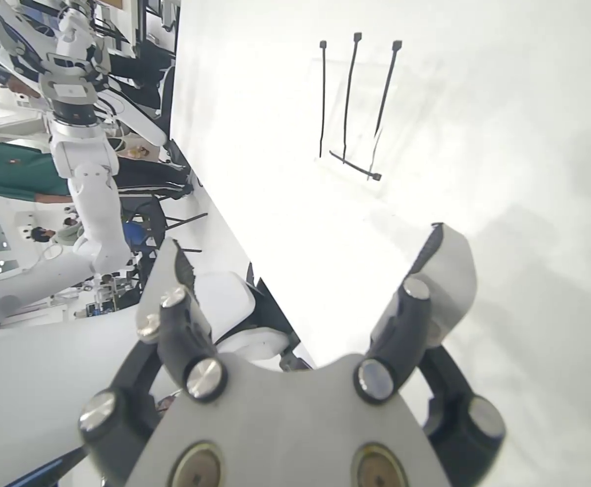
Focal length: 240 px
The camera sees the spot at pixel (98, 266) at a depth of 24.2in.
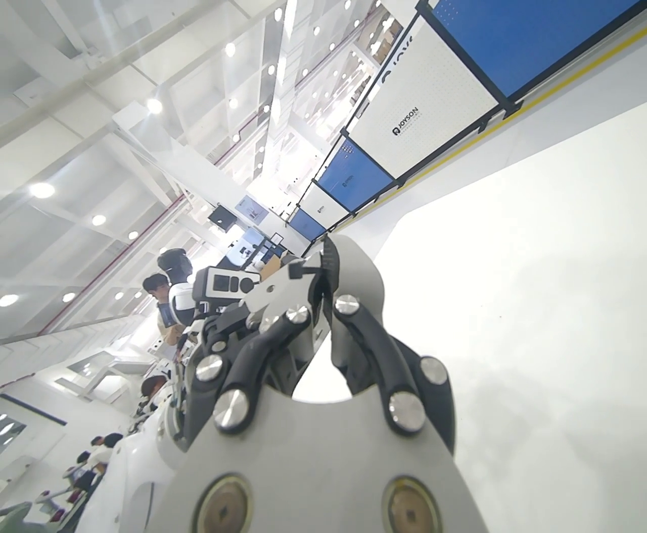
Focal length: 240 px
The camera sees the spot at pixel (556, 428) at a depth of 6.6in.
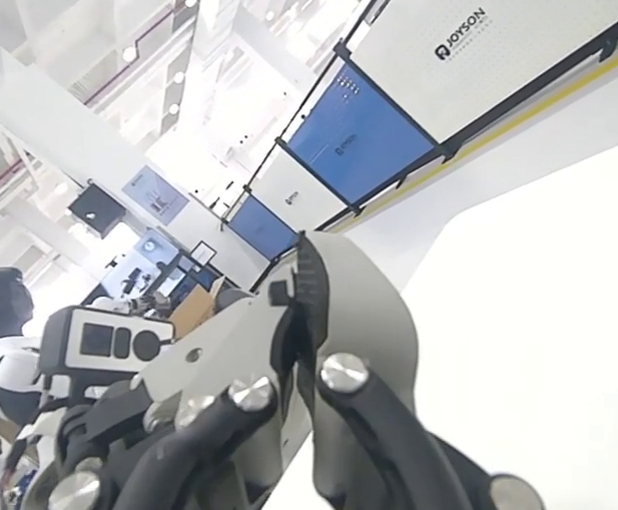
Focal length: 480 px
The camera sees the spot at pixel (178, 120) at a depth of 301.3in.
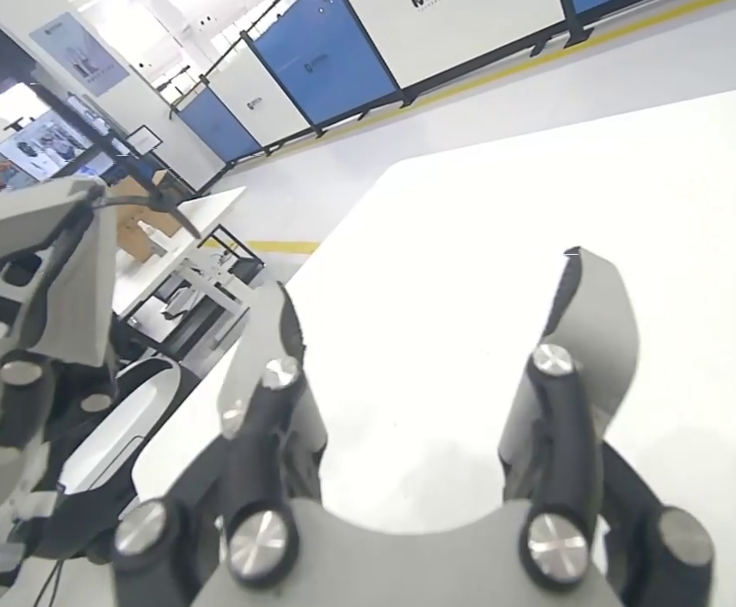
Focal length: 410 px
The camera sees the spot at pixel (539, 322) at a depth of 11.1in.
